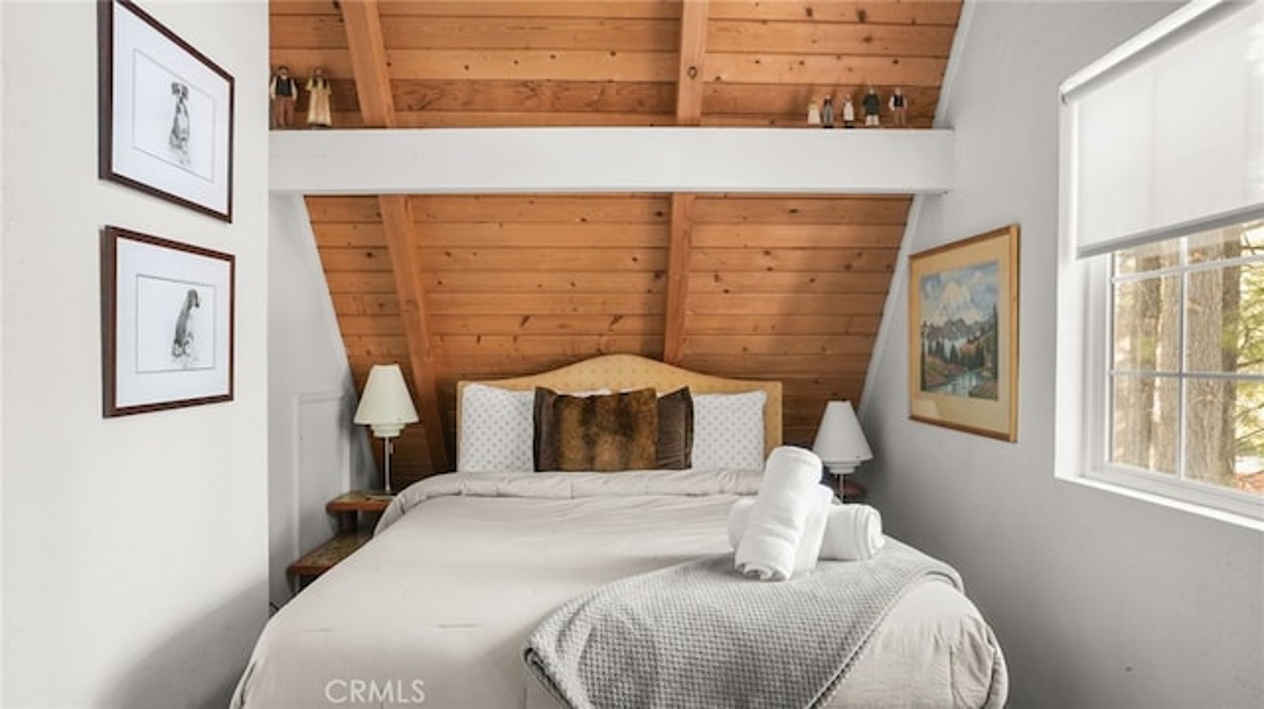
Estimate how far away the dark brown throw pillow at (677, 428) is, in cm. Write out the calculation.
Edge pixels: (676, 390), (674, 469)
Actual size ≈ 36.1 cm
Apparent size = √((676 − 674)² + (469 − 390)²) = 79 px
Focal length ≈ 830 px
Depth = focal length × actual size ÷ apparent size = 830 × 36.1 ÷ 79 = 379.3 cm
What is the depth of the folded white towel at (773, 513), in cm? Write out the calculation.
Edge pixels: (801, 447), (759, 578)
Actual size ≈ 34.7 cm
Apparent size = √((801 − 759)² + (578 − 447)²) = 138 px
Depth = focal length × actual size ÷ apparent size = 830 × 34.7 ÷ 138 = 208.7 cm
